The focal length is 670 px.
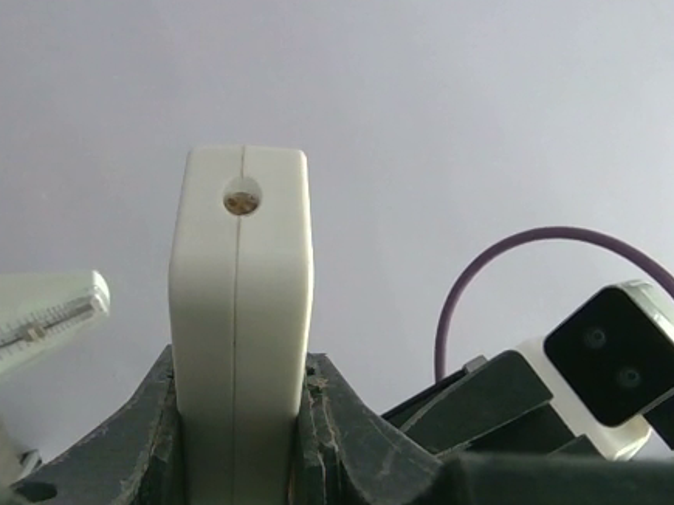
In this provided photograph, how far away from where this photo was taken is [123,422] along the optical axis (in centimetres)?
9.4

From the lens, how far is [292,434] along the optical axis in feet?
0.360

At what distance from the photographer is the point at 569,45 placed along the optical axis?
0.842 m

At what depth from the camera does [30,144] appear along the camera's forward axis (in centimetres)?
75.1

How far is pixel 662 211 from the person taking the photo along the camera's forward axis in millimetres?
895

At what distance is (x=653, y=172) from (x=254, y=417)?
0.887 metres

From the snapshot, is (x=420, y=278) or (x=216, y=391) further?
(x=420, y=278)

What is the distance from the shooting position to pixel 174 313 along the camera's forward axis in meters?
0.091

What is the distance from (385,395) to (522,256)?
9.79 inches

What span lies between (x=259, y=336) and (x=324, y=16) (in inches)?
29.51

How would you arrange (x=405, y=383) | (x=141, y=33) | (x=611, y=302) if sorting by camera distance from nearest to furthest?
(x=611, y=302)
(x=141, y=33)
(x=405, y=383)

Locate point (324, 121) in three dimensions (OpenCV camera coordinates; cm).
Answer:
(-1.7, -15.5, 80.6)

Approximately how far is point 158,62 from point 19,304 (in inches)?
13.05

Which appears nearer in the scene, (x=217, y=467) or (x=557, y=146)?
(x=217, y=467)

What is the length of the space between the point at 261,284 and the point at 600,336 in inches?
7.83

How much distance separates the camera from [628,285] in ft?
0.834

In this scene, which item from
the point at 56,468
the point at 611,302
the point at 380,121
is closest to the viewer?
the point at 56,468

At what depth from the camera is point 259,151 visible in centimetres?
10.6

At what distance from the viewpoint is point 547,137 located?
85.5 cm

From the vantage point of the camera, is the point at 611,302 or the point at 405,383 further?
the point at 405,383

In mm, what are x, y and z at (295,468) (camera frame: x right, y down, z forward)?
(-7, 37, 113)

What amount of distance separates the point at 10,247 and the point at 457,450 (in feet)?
2.292

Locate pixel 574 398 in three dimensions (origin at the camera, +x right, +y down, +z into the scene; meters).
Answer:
(0.088, 0.055, 0.260)
